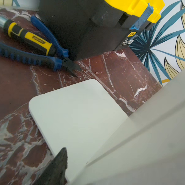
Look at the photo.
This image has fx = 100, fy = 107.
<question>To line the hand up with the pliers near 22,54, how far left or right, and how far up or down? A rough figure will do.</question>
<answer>left: 121 millimetres, then up: 64 millimetres</answer>
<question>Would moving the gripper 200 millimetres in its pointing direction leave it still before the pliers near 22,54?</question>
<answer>no</answer>
